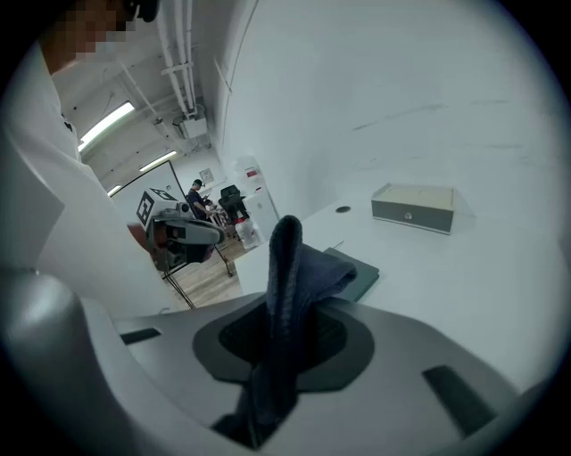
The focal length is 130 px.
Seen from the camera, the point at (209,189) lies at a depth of 4320 millimetres.
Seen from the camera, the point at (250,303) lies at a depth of 78 millimetres.
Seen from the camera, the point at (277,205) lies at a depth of 1562 millimetres.
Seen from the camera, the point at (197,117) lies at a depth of 2282 millimetres.
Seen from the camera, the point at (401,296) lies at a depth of 166 millimetres.
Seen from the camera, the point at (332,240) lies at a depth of 389 millimetres.
